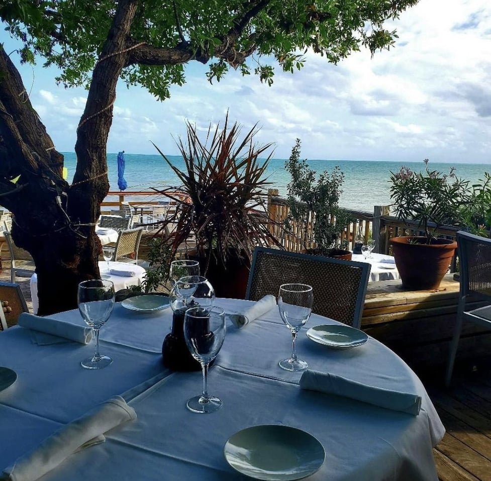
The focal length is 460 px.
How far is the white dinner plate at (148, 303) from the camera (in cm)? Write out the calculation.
Opposite edges: (120, 303), (170, 303)
True size: about 18.7 cm
Apparent size = 170 - 120 = 50 px
Depth = focal length * true size / apparent size = 460 * 18.7 / 50 = 172.0 cm
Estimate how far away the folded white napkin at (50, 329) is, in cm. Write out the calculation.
Opposite edges: (18, 318), (91, 337)
True size: about 22.7 cm
Apparent size = sqrt((91 - 18)^2 + (337 - 318)^2) = 75 px
Depth = focal length * true size / apparent size = 460 * 22.7 / 75 = 139.2 cm
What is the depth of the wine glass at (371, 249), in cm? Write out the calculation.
Opposite edges: (371, 238), (371, 257)
True size: about 15.6 cm
Apparent size = 257 - 238 = 19 px
Depth = focal length * true size / apparent size = 460 * 15.6 / 19 = 377.7 cm
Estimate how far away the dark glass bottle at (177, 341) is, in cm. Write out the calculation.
Opposite edges: (175, 310), (192, 371)
True size: about 16.2 cm
Apparent size = sqrt((192 - 175)^2 + (371 - 310)^2) = 63 px
Depth = focal length * true size / apparent size = 460 * 16.2 / 63 = 118.3 cm
